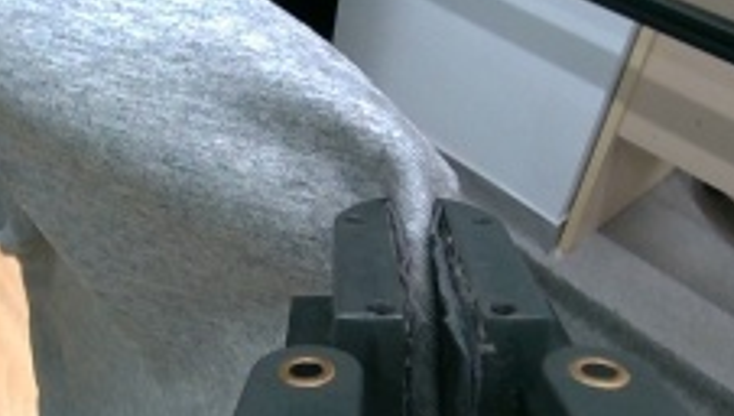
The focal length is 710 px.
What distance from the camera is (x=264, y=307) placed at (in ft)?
0.412

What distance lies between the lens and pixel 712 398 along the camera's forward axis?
4.312ft

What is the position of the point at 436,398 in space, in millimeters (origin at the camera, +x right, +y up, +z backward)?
(9, -24, -91)

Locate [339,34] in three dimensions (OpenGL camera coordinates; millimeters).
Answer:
(-72, 450, -1833)

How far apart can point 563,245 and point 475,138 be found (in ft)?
1.024

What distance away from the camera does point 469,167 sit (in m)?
1.683

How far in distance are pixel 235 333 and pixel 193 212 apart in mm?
34

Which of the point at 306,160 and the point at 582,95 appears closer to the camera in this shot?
the point at 306,160

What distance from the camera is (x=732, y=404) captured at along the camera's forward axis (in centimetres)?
130.6

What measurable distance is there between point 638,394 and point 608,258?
161.7cm

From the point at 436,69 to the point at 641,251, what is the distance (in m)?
0.626

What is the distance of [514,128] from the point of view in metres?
1.542

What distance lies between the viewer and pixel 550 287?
58.94 inches

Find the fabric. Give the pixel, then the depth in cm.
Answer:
(183,167), 11.1 cm

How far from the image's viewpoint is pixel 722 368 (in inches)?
54.11

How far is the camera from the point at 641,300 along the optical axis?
1.494 metres

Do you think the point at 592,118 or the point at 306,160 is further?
the point at 592,118

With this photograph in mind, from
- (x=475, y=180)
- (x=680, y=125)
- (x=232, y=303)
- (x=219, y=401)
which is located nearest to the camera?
(x=232, y=303)
